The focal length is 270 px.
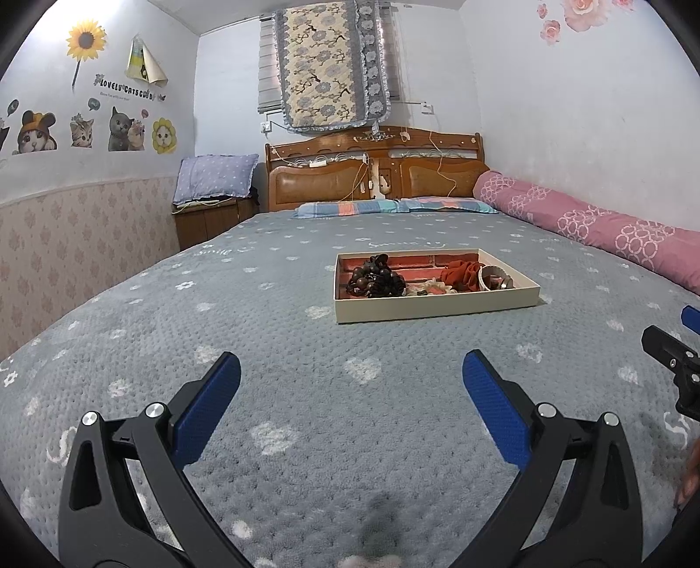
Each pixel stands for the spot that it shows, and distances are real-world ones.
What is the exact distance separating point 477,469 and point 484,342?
0.594ft

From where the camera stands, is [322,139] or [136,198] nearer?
[136,198]

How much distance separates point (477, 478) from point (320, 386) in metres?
0.168

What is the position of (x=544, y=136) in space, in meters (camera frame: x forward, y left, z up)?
(1.121, -1.147, 0.837)

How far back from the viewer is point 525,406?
0.066m

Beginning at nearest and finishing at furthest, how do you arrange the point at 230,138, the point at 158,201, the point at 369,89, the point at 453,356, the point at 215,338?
the point at 453,356, the point at 215,338, the point at 158,201, the point at 369,89, the point at 230,138

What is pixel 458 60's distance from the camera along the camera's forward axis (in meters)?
1.665

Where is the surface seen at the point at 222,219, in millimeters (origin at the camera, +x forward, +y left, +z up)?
(1765, 913, 423)

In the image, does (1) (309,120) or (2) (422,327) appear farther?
(1) (309,120)

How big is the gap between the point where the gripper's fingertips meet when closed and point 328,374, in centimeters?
15.1

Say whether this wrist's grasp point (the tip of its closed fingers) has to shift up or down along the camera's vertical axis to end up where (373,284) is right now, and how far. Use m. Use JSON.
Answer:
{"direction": "up", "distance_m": 0.026}

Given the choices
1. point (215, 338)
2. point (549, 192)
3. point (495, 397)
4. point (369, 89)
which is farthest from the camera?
point (369, 89)

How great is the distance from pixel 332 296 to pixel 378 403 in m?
0.252

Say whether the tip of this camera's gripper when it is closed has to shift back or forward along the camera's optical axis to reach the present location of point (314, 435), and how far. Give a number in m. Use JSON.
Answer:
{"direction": "forward", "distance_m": 0.059}

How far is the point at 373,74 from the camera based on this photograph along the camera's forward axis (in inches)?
66.42

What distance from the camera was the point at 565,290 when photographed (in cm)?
39.6

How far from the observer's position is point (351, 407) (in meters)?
0.219

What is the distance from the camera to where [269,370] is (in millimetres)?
272

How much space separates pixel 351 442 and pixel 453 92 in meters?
2.513

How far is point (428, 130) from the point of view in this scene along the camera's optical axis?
1.921m

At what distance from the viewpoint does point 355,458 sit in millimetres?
166

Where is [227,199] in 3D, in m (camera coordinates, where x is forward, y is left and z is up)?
(1.719, 0.863, 0.555)

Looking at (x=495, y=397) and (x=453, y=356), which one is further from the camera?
(x=453, y=356)

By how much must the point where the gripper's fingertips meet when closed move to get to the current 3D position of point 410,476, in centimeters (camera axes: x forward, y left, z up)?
(1.5, -4.2, -10.1)

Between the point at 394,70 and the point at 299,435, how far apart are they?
2.444m

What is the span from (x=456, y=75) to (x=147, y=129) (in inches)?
98.70

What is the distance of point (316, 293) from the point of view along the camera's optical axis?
1.543ft
